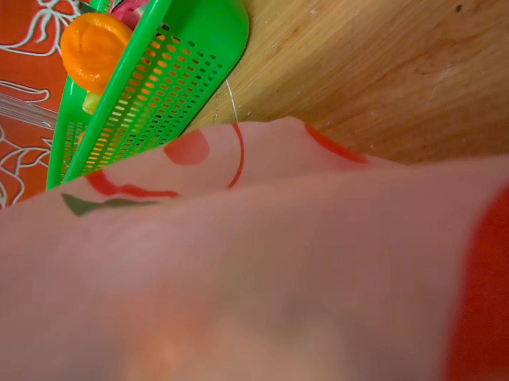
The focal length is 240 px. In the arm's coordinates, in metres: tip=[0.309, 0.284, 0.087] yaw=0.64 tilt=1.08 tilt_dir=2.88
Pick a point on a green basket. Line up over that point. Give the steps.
Green basket: at (187, 45)
Spot straight below the gripper: (322, 307)
Error right in the image ≈ -0.061 m
Error up in the image ≈ 0.180 m
Image right, in the arm's axes = (cos(yaw), sin(yaw)) = (cos(0.64), sin(0.64)) = (0.802, 0.597)
Image up, in the arm's axes = (-sin(yaw), cos(yaw)) = (-0.597, 0.802)
Move = error right · image right + error up · image up = -0.061 · (0.802, 0.597) + 0.180 · (-0.597, 0.802) = (-0.156, 0.108) m
Goal = tip + move = (0.309, 0.284) + (-0.156, 0.108) = (0.153, 0.392) m
Distance to move = √((-0.156)² + 0.108²) = 0.190 m
Already lined up (within 0.02 m)? 0.190 ≥ 0.02, so no
